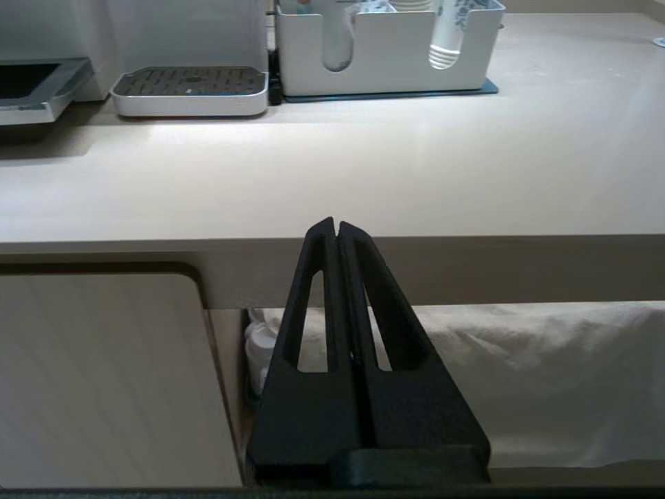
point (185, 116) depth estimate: 53.4 centimetres.
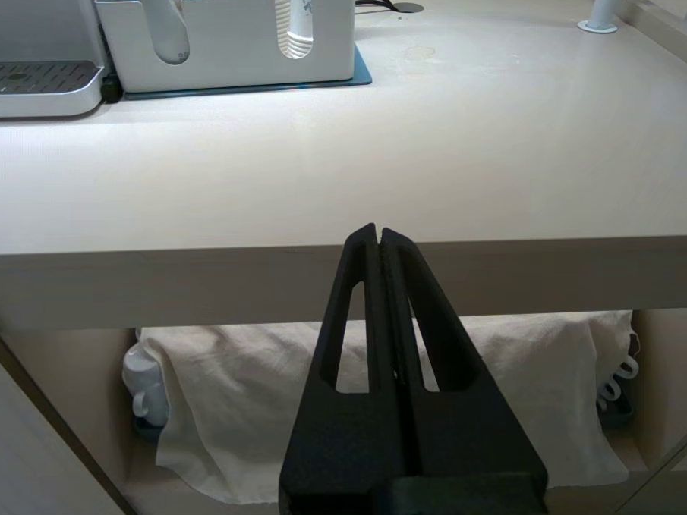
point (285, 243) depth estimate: 38.3 centimetres.
